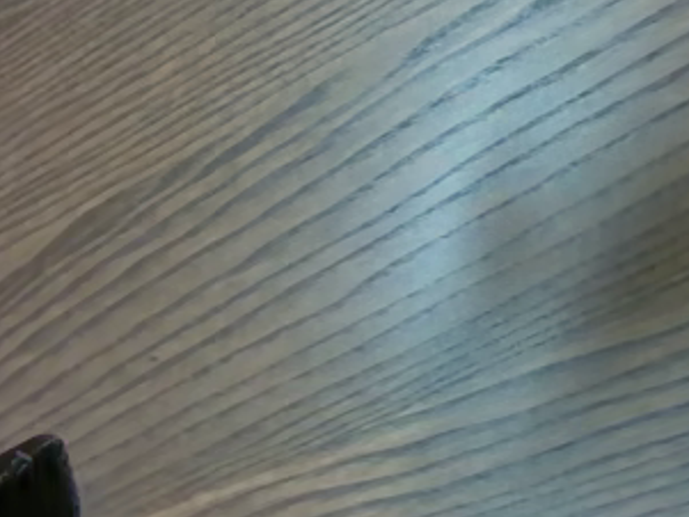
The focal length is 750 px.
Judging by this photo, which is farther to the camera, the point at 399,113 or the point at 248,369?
the point at 248,369

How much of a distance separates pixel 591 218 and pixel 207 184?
5.54 inches

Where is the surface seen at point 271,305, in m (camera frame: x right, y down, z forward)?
(-0.026, 0.017, 0.283)

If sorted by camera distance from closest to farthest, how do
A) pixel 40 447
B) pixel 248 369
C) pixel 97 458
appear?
pixel 40 447 → pixel 248 369 → pixel 97 458

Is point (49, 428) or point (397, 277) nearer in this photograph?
point (397, 277)

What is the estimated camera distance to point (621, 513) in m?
0.25

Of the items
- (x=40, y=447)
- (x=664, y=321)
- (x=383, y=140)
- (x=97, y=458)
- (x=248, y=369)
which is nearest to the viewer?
(x=40, y=447)

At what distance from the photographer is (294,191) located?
0.27 metres

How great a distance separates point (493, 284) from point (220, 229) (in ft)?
0.34

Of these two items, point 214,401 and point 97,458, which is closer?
point 214,401

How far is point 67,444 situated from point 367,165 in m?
0.17

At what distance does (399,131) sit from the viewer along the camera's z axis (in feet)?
0.84

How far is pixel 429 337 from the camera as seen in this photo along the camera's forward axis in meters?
0.27

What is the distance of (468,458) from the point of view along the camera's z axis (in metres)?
0.27

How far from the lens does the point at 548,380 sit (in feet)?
0.83

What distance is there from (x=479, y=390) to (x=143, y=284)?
0.14m

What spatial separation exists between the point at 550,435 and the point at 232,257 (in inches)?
5.21

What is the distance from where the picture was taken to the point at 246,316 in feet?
0.94

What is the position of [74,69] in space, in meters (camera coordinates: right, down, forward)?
(-0.103, -0.073, 0.294)

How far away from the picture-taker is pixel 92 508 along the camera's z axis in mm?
325

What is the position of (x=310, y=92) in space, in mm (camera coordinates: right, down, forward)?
(-12, -59, 264)

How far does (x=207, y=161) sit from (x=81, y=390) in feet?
0.36

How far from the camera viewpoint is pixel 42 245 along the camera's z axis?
12.26 inches
